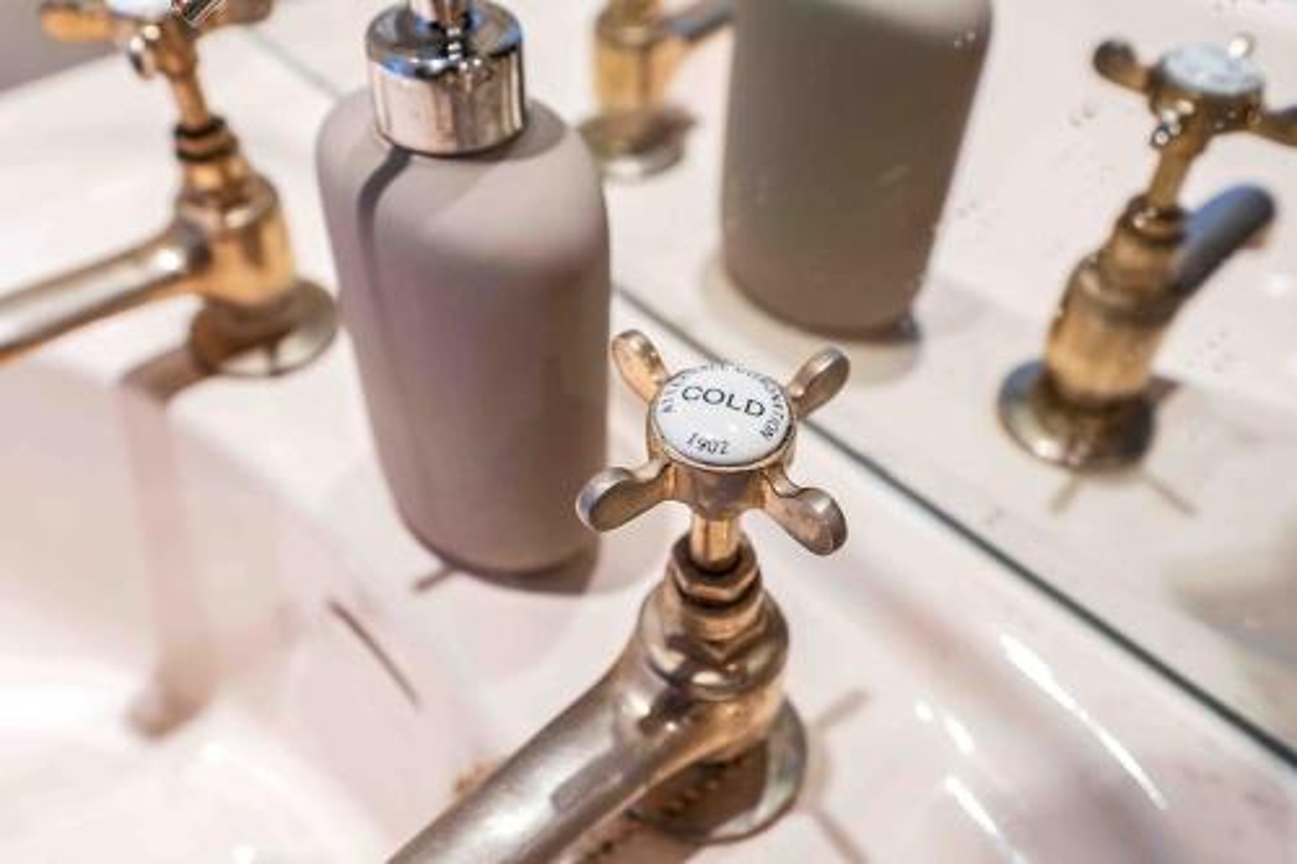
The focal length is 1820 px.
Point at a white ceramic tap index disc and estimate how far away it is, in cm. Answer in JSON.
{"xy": [722, 416], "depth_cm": 36.5}
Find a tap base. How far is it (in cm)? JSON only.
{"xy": [732, 790], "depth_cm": 44.1}
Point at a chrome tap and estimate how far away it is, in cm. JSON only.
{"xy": [678, 634], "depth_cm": 40.8}
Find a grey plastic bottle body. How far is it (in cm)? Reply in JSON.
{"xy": [478, 333], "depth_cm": 42.0}
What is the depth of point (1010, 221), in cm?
54.2
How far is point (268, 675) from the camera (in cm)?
56.8
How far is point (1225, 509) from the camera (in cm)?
48.1
